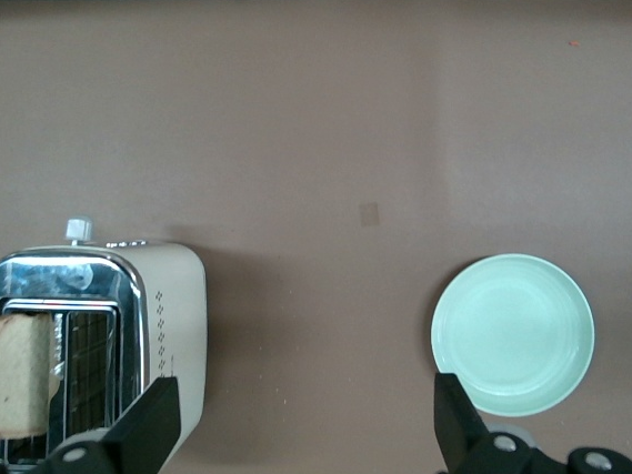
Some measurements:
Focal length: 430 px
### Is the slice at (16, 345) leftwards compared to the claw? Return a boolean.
True

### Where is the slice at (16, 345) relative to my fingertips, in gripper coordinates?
0.263 m left; 0.060 m down; 0.195 m forward

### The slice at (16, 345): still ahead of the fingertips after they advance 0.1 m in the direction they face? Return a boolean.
True

